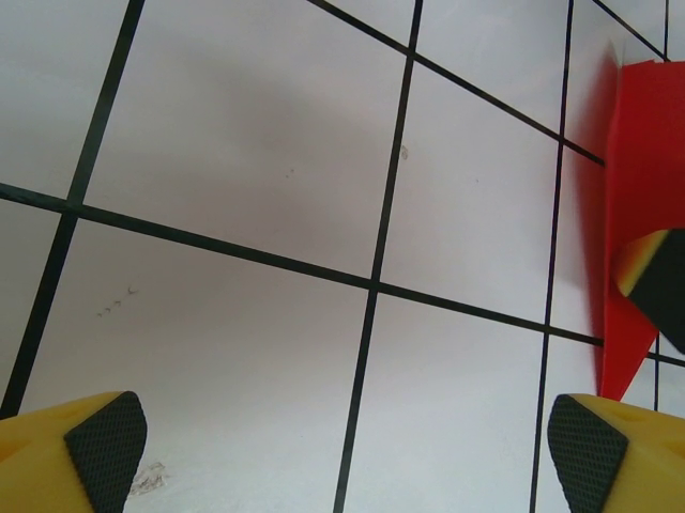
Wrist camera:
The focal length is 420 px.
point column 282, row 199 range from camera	144 mm
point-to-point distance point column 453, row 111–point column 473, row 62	30 mm
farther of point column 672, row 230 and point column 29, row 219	Point column 672, row 230
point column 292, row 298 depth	143 mm
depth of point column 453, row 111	186 mm
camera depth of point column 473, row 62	195 mm
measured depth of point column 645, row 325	219 mm
